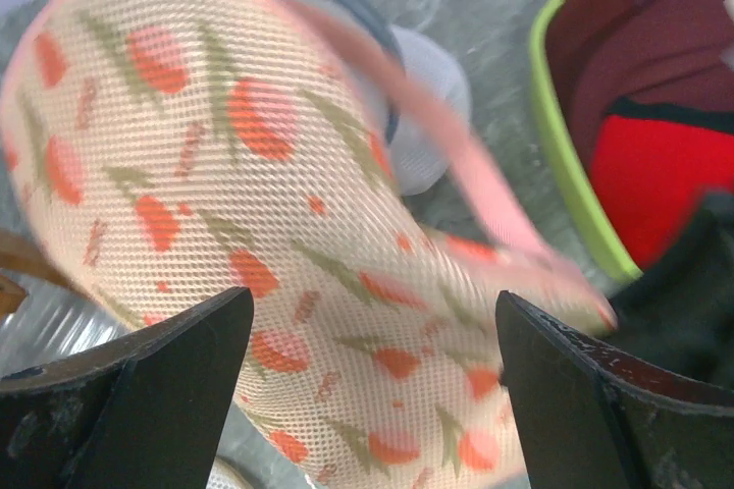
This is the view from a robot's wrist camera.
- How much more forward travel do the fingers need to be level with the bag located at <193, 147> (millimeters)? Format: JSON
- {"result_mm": 59}
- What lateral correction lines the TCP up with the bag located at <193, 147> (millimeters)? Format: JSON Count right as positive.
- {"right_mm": -73}
